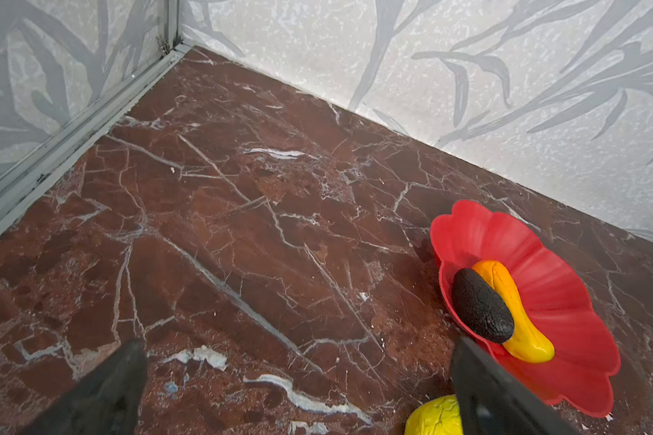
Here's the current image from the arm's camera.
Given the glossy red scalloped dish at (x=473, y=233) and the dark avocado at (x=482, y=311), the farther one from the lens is the glossy red scalloped dish.
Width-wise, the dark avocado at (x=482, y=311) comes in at 0.050m.
